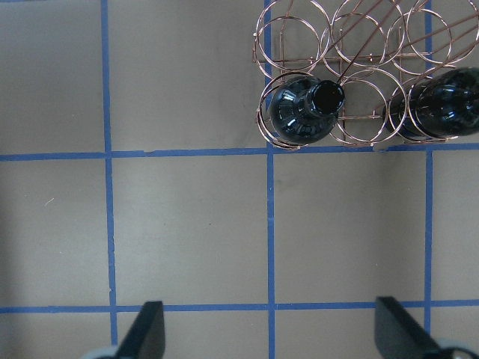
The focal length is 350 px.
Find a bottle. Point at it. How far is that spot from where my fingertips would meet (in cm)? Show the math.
Where the fingertips would meet: at (267, 307), depth ≈ 16.0 cm
Bottle: at (296, 115), depth ≈ 33.5 cm
Forward = object depth − fingertip depth = 33.5 − 16.0 = 17.5 cm
Right of the fingertips ≈ 4.0 cm
Down from the fingertips ≈ -12.0 cm
Total distance = √(forward² + right² + down²) = √(17.5² + 4.0² + (-12.0)²) = 21.6 cm
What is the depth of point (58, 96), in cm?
51.9
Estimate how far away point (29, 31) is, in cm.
51.5
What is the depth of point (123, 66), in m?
0.516
